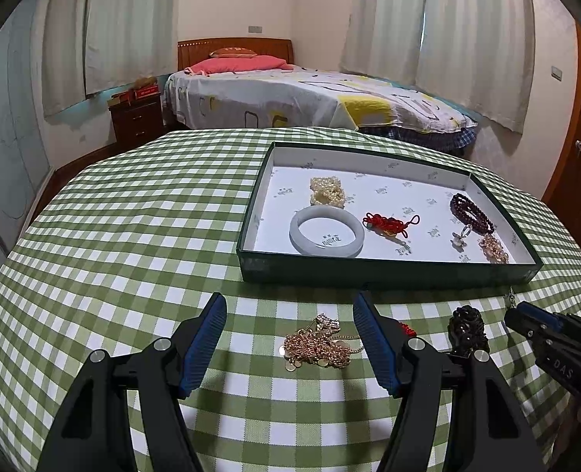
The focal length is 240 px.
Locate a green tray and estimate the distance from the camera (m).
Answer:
[387,272], 0.158 m

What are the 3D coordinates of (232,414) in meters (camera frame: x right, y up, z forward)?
(-0.033, -0.100, 0.104)

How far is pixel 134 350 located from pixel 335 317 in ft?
0.47

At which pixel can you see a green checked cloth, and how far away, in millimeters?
(135, 228), 215 millimeters

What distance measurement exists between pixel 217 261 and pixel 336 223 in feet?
0.39

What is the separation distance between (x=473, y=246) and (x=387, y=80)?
6.216 feet

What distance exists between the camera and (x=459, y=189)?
320 millimetres

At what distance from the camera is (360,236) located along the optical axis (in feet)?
0.68

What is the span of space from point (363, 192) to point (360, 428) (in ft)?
0.82

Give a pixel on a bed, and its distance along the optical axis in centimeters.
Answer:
(290, 92), 60.7 centimeters

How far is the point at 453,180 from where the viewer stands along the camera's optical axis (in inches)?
12.33

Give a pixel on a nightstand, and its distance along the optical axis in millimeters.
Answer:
(135, 115), 1454 millimeters

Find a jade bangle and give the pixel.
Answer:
(326, 235)

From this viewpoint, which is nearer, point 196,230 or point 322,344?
point 322,344

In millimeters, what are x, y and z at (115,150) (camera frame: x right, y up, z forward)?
(-1602, 781, 1649)

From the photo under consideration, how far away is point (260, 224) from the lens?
0.23 m

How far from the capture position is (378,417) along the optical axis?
0.338ft

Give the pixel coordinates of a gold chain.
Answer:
[318, 346]

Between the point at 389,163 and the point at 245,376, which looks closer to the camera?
the point at 245,376

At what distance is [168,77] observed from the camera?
1624 mm

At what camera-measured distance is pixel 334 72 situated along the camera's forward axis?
192.7 centimetres

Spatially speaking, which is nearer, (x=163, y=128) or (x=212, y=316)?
(x=212, y=316)

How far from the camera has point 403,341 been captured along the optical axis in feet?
0.25
